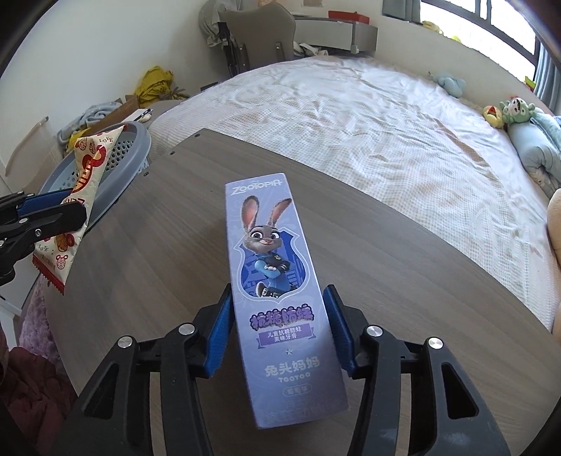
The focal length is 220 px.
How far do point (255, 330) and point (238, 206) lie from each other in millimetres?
74

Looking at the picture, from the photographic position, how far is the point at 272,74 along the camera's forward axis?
669mm

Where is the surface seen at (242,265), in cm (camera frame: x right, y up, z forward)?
(-2.0, -1.6, 10.9)

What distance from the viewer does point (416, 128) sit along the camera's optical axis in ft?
1.426

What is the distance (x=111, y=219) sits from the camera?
178 millimetres

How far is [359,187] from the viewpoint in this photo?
0.315 metres

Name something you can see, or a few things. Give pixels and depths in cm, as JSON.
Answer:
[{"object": "bed", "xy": [386, 123], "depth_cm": 43.6}, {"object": "purple toothpaste box", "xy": [277, 281], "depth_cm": 10.4}]

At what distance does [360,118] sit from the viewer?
44.5 cm

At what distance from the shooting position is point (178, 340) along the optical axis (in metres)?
0.068

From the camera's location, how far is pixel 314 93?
536mm

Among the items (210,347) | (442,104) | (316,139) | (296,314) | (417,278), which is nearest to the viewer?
(210,347)

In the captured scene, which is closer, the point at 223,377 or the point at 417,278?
the point at 223,377

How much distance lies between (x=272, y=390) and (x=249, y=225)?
3.45 inches

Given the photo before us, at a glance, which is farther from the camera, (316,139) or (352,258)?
(316,139)

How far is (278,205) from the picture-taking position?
0.130 m

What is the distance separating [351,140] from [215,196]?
0.326m

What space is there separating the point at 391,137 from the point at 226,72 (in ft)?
5.256

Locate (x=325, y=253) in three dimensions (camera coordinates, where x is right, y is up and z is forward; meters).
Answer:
(0.031, -0.013, 0.147)
